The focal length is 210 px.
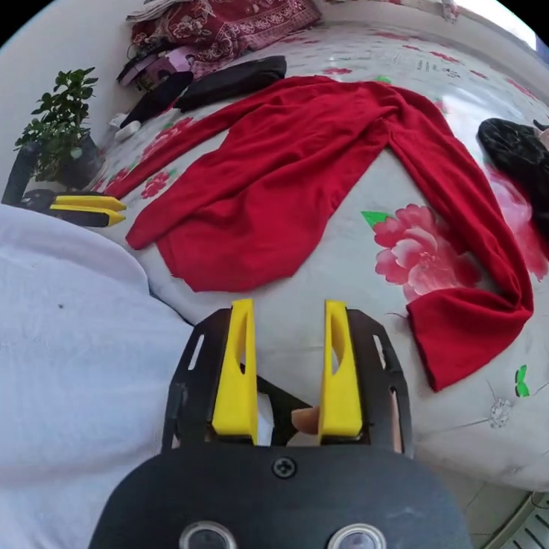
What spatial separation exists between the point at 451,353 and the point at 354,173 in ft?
0.76

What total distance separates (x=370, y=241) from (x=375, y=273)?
0.124ft

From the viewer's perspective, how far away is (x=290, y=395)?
0.568 ft

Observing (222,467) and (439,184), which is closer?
(222,467)

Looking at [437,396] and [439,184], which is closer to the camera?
[437,396]

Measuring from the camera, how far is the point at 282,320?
20.3cm

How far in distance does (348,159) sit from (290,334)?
23.9cm

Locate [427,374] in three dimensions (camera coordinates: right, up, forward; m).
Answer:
(0.140, -0.085, 0.143)

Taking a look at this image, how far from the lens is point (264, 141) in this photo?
312mm

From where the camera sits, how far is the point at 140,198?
0.38 meters

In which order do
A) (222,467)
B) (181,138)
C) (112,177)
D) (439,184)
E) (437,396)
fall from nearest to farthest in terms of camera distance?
(222,467)
(437,396)
(439,184)
(181,138)
(112,177)

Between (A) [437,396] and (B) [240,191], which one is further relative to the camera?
(B) [240,191]

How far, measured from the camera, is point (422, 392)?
0.14m

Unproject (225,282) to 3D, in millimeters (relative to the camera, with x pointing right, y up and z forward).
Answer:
(-56, -9, 236)

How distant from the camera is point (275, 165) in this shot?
0.28 metres

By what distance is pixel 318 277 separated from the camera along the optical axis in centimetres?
21.0

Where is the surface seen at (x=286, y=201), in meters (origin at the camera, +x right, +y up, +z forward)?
(0.015, 0.091, 0.255)

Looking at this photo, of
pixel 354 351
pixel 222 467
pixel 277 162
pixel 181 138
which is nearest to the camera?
pixel 222 467

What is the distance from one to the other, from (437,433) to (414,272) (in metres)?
0.16

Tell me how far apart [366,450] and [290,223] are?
228mm

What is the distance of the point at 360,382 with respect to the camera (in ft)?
0.21

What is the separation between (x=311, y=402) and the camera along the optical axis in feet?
0.54

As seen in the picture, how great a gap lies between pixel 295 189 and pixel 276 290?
0.13 meters
